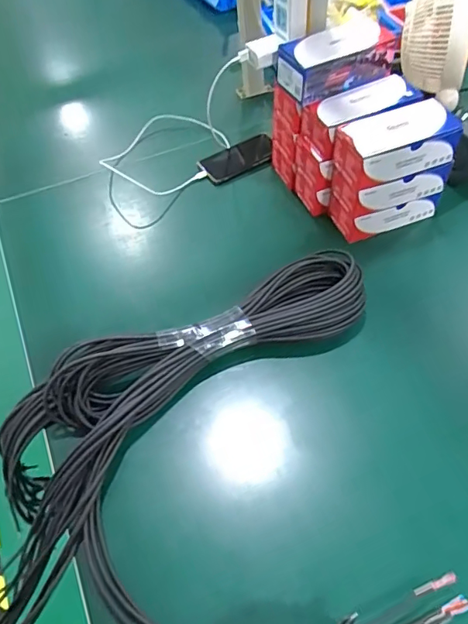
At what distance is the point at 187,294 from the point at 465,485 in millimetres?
528

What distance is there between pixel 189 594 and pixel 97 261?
1.837 ft

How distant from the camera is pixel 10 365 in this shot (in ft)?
5.15

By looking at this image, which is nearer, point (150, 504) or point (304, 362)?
point (150, 504)

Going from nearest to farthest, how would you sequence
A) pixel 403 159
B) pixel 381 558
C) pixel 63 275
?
pixel 381 558
pixel 403 159
pixel 63 275

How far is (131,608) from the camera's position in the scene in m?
0.52

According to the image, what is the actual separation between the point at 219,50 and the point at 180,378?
938 mm

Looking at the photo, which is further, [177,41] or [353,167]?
[177,41]

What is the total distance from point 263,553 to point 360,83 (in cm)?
70.1

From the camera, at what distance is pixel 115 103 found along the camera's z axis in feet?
3.93

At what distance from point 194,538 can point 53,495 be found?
18.0 cm

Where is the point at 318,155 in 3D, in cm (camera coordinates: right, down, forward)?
(13.4, -25.1, 76.7)

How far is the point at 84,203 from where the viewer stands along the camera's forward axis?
885 mm

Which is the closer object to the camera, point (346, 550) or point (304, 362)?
point (346, 550)

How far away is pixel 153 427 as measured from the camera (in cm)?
64.1

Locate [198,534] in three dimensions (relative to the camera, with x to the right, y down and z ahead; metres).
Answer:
(-0.043, 0.272, 0.585)

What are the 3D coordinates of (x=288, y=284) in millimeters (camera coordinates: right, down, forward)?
(81, -41, 709)

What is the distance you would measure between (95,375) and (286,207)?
0.46 metres

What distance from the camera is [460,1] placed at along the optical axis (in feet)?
2.77

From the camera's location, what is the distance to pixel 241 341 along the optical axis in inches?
26.53

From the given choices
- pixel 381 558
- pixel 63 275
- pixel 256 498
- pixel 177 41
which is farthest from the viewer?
pixel 177 41

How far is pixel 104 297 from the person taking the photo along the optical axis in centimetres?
86.7

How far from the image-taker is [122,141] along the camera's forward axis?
1246mm
